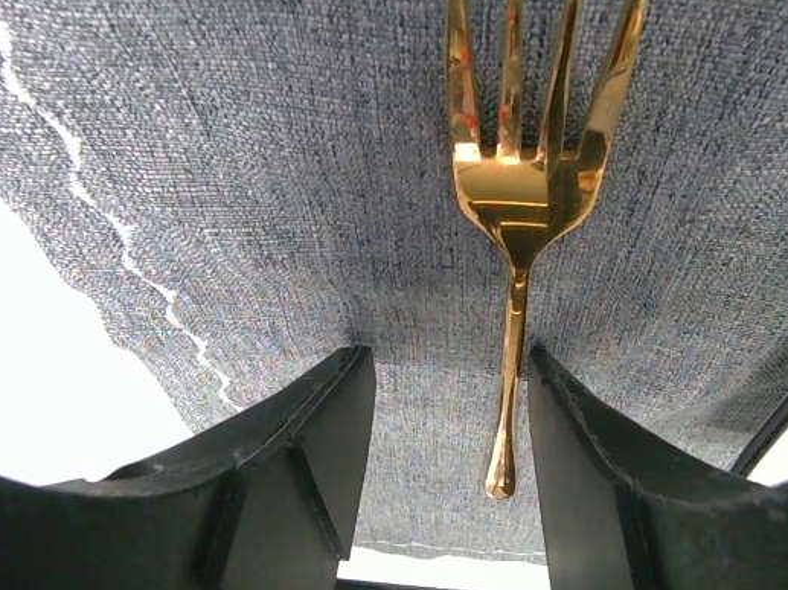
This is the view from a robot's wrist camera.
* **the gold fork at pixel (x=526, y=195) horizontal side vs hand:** Right.
